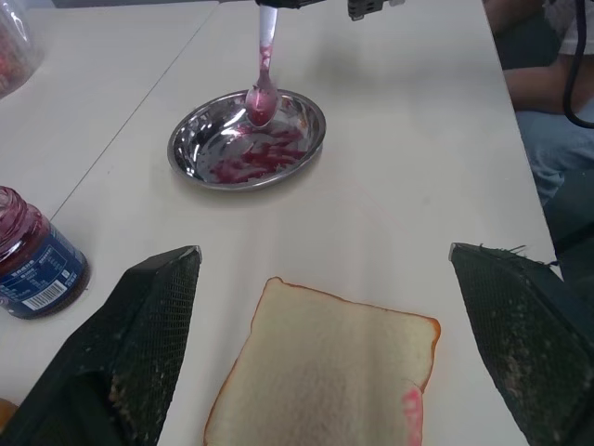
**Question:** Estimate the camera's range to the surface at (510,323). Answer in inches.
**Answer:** Depth: 2.9in.

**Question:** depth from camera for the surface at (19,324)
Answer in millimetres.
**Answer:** The camera is 248mm from the surface at (19,324).

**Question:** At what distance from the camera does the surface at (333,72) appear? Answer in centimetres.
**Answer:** The surface at (333,72) sits about 40.8cm away.

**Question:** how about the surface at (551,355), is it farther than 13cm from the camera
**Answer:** no

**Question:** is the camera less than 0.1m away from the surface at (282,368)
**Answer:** no

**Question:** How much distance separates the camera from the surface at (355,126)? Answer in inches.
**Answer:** About 13.4in from the camera.

